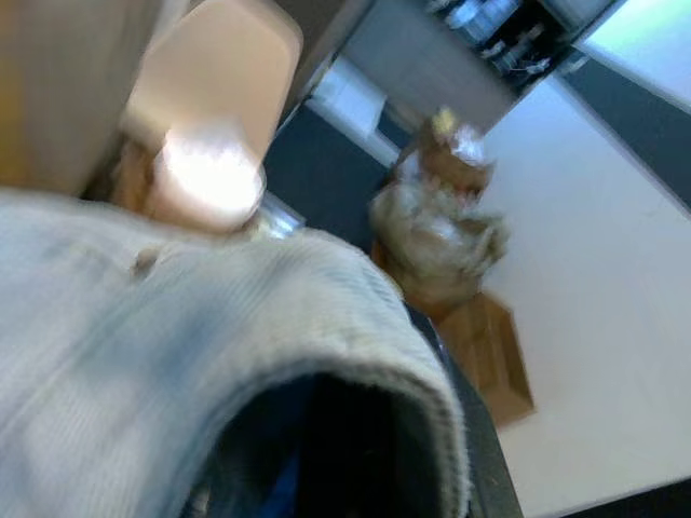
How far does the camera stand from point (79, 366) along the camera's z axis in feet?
0.23

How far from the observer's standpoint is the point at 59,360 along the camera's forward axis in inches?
2.77

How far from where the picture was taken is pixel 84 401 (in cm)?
6.2

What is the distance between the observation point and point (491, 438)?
0.224 feet

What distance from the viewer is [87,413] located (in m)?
0.06

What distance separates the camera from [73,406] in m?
0.06
